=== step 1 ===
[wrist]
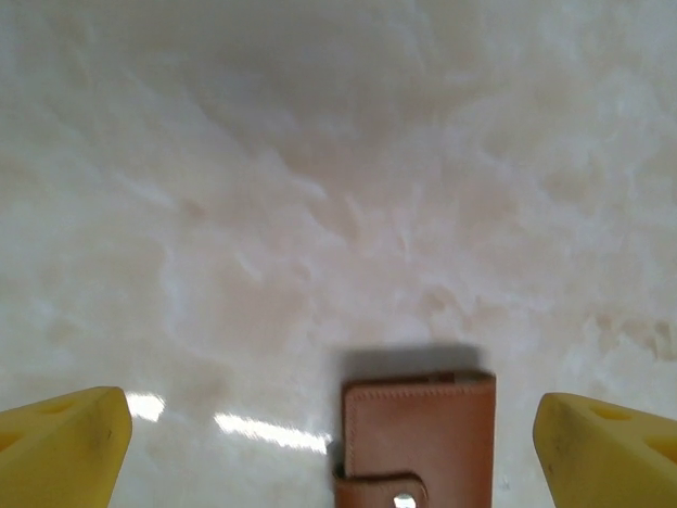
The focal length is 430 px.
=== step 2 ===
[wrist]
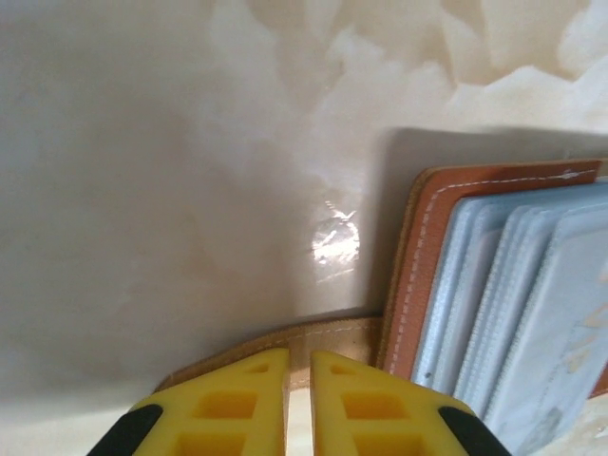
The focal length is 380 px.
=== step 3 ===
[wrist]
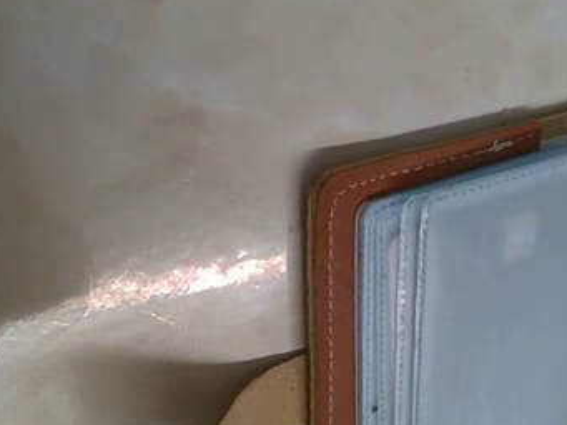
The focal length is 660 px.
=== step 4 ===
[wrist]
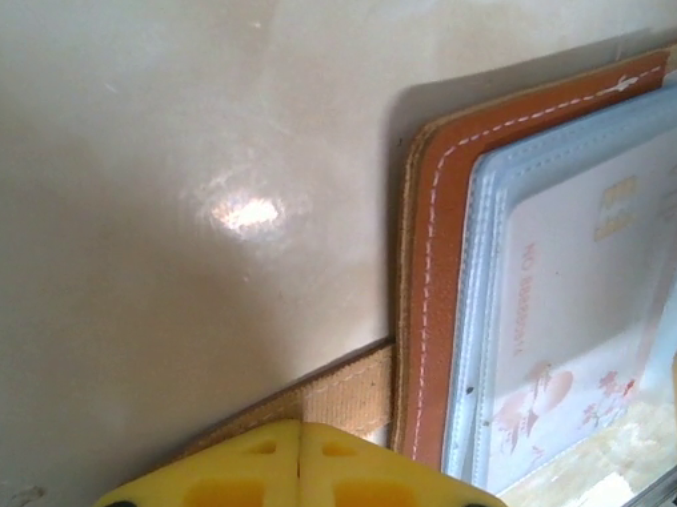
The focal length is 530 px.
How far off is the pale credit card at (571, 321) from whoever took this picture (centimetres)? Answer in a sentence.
It's roughly 11.5cm from the lens.

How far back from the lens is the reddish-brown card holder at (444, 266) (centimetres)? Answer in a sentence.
The depth is 8.5cm.

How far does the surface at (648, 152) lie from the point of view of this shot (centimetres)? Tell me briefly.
Estimated at 10.3cm.

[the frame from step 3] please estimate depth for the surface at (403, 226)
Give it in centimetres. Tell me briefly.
Roughly 13.1cm from the viewpoint.

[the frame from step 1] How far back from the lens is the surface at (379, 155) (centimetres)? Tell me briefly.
About 19.8cm from the camera.

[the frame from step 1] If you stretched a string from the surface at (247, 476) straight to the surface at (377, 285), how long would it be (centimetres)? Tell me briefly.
roughly 11.2cm

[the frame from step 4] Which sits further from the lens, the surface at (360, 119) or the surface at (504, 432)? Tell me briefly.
The surface at (504, 432), by depth.

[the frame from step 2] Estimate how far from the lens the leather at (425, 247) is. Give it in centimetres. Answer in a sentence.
The leather at (425, 247) sits about 8.6cm away.

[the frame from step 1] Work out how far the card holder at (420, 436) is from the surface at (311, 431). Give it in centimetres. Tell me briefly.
About 5.2cm apart.

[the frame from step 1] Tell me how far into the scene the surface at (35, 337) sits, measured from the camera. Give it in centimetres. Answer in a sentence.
It's roughly 18.1cm from the lens.

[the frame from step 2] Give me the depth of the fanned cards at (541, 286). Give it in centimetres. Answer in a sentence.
It's roughly 8.7cm from the lens.

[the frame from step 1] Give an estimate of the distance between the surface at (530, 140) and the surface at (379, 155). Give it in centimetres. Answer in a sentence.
It comes to 7.7cm.

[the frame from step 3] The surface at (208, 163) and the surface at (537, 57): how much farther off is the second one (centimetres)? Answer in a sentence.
That's about 3.2cm.

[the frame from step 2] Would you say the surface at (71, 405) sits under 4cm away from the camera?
no

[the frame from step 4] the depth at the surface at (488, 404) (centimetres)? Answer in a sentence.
It's roughly 10.9cm from the lens.

